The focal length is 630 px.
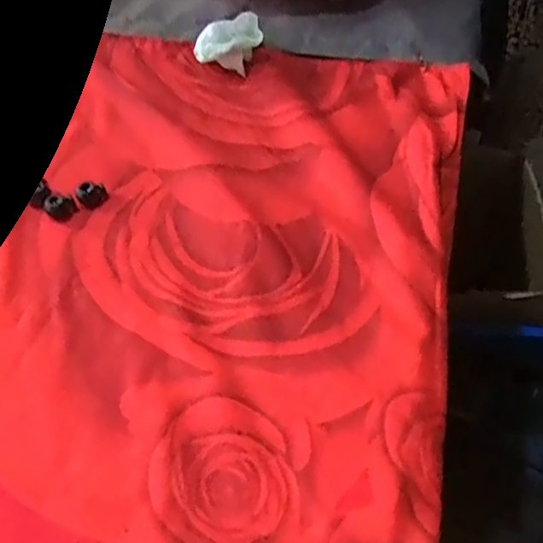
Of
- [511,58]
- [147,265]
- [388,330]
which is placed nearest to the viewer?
[388,330]

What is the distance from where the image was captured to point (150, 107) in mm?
476

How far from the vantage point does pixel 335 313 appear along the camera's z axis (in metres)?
0.358

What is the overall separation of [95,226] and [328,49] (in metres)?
0.270

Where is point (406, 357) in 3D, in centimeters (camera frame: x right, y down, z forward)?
(7.2, 4.6, 33.5)

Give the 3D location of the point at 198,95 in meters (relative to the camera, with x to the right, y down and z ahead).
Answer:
(-0.057, -0.139, 0.497)

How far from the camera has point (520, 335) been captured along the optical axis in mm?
624

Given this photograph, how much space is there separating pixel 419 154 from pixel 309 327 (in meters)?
0.163

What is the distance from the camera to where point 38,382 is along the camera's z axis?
1.092 feet

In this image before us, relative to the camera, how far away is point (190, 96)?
0.497 m

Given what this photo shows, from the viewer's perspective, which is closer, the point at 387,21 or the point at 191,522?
the point at 191,522

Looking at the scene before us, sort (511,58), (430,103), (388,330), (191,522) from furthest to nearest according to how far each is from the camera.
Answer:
(511,58), (430,103), (388,330), (191,522)

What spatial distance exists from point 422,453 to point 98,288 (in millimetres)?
205

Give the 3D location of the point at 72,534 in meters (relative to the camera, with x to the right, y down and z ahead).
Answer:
(-0.091, 0.120, 0.286)

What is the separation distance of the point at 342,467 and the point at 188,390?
0.089 meters

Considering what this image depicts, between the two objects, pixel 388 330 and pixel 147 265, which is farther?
pixel 147 265

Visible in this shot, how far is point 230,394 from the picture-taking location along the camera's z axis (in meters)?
0.326

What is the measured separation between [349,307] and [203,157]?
6.29 inches

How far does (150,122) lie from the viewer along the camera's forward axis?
1.536ft

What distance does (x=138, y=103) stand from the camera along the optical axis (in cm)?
47.9

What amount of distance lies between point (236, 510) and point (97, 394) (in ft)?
0.319

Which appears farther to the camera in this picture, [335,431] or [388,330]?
[388,330]

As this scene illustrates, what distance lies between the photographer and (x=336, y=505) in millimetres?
286
